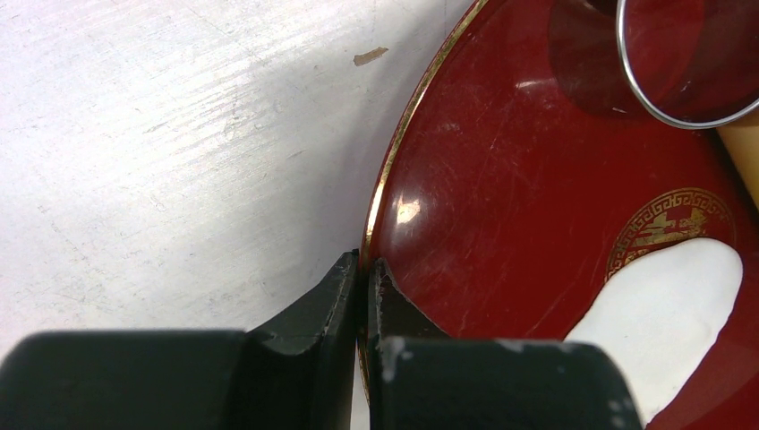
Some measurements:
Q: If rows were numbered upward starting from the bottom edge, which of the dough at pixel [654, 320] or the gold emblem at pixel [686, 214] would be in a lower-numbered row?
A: the dough
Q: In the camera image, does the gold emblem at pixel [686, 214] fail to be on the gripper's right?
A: no
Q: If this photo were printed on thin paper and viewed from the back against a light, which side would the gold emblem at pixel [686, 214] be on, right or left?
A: left
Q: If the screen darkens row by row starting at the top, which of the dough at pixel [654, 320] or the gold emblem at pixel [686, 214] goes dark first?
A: the gold emblem
